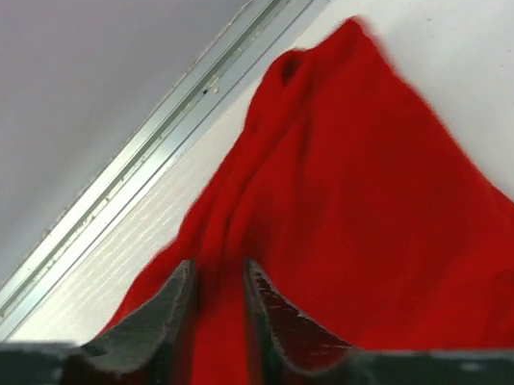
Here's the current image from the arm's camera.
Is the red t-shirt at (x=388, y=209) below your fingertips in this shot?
No
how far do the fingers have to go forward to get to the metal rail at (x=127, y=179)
10 cm
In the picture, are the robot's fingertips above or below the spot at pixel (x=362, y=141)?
Below
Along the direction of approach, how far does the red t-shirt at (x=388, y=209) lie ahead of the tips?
4 cm
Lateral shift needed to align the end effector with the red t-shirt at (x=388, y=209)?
Right 7 cm
